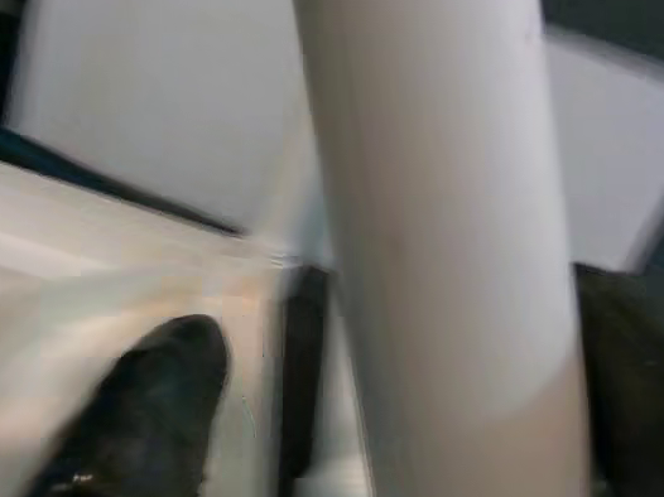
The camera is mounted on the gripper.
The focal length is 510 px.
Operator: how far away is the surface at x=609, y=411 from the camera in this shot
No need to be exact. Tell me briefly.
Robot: About 3 in from the camera.
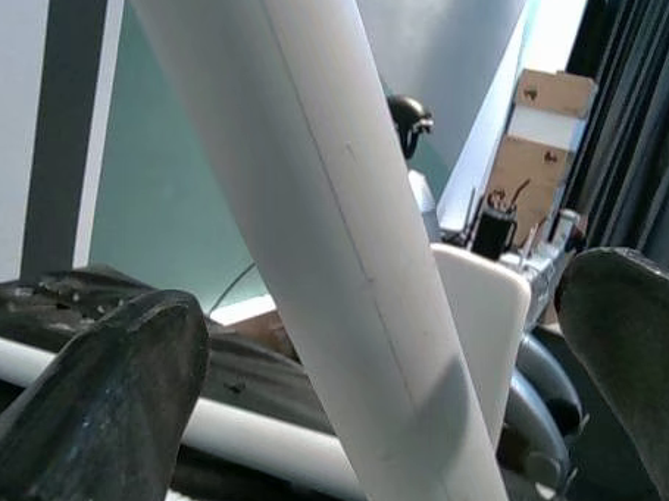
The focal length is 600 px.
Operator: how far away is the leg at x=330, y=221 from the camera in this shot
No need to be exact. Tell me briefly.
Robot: About 3 in from the camera.
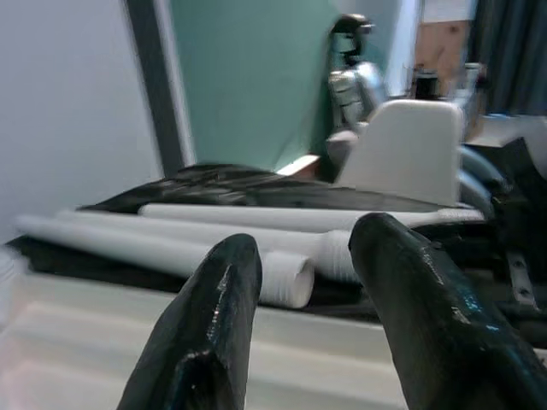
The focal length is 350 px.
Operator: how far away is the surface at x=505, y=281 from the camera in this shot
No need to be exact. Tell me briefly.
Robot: About 9 in from the camera.
